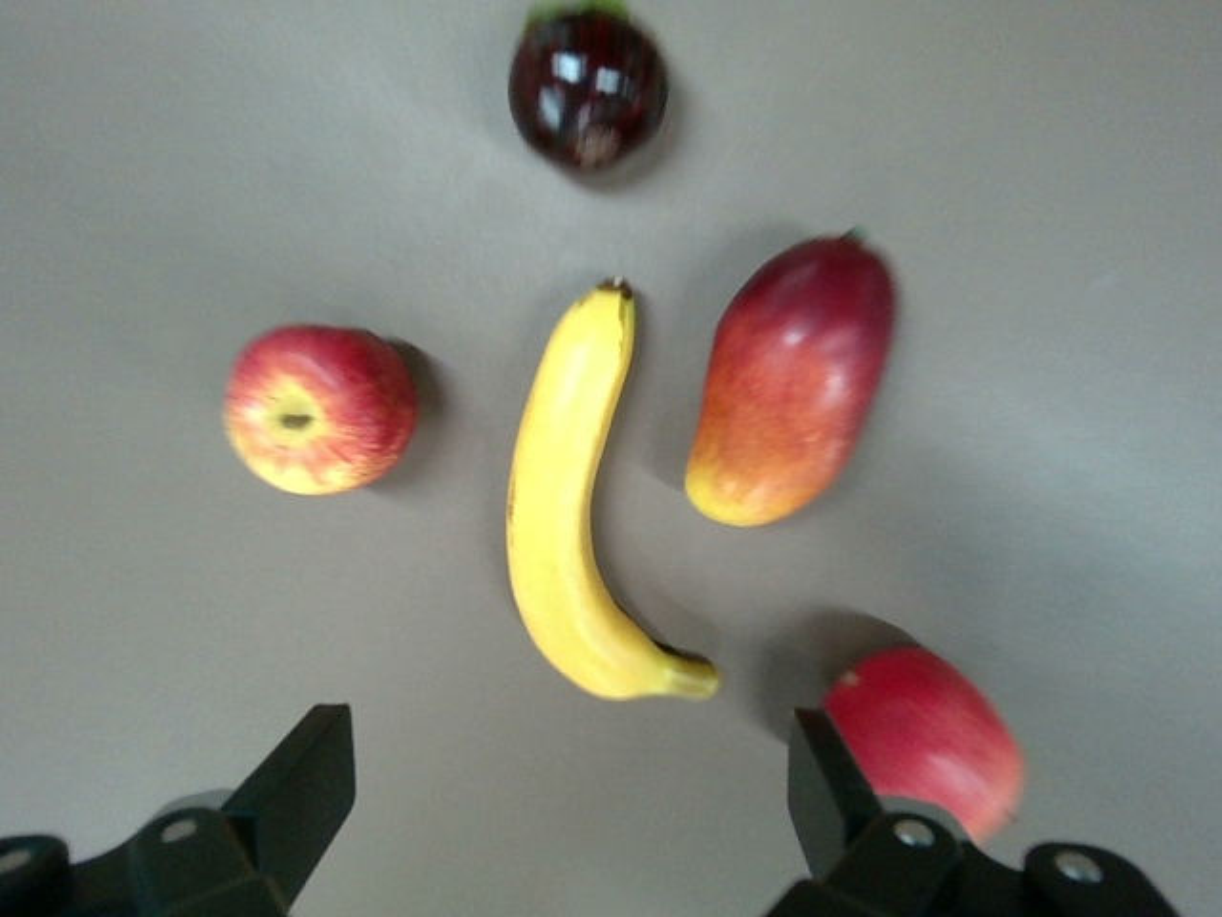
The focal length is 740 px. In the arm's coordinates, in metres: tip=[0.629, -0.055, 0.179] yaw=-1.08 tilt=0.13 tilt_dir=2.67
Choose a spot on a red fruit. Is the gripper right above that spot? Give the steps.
Red fruit: at (927, 736)
Spot straight below the gripper: (636, 536)
Error right in the picture ≈ 0.116 m
Error up in the picture ≈ -0.062 m
Picture right, in the arm's axes = (cos(yaw), sin(yaw)) = (cos(-1.08), sin(-1.08)) = (0.471, -0.882)
Picture up, in the arm's axes = (-sin(yaw), cos(yaw)) = (0.882, 0.471)
Move = error right × picture right + error up × picture up = 0.116 × (0.471, -0.882) + (-0.062) × (0.882, 0.471) = (0.000, -0.132) m
New position = tip + move = (0.629, -0.055) + (0.000, -0.132) = (0.629, -0.187) m
Distance to move = √(0.000² + (-0.132)²) = 0.132 m
Lined up (within 0.02 m)? 0.132 ≥ 0.02, so no
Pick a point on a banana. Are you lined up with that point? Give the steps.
Banana: at (579, 629)
Spot straight below the gripper: (636, 536)
Error right in the picture ≈ -0.023 m
Error up in the picture ≈ -0.034 m
Picture right, in the arm's axes = (cos(yaw), sin(yaw)) = (cos(-1.08), sin(-1.08)) = (0.471, -0.882)
Picture up, in the arm's axes = (-sin(yaw), cos(yaw)) = (0.882, 0.471)
Move = error right × picture right + error up × picture up = -0.023 × (0.471, -0.882) + (-0.034) × (0.882, 0.471) = (-0.041, 0.004) m
New position = tip + move = (0.629, -0.055) + (-0.041, 0.004) = (0.588, -0.051) m
Distance to move = √((-0.041)² + 0.004²) = 0.041 m
Lined up (within 0.02 m)? 0.041 ≥ 0.02, so no
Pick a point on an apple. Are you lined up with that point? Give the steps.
Apple: at (319, 400)
Spot straight below the gripper: (636, 536)
Error right in the picture ≈ -0.116 m
Error up in the picture ≈ 0.069 m
Picture right, in the arm's axes = (cos(yaw), sin(yaw)) = (cos(-1.08), sin(-1.08)) = (0.471, -0.882)
Picture up, in the arm's axes = (-sin(yaw), cos(yaw)) = (0.882, 0.471)
Move = error right × picture right + error up × picture up = -0.116 × (0.471, -0.882) + 0.069 × (0.882, 0.471) = (0.006, 0.135) m
New position = tip + move = (0.629, -0.055) + (0.006, 0.135) = (0.635, 0.080) m
Distance to move = √(0.006² + 0.135²) = 0.135 m
Lined up (within 0.02 m)? 0.135 ≥ 0.02, so no
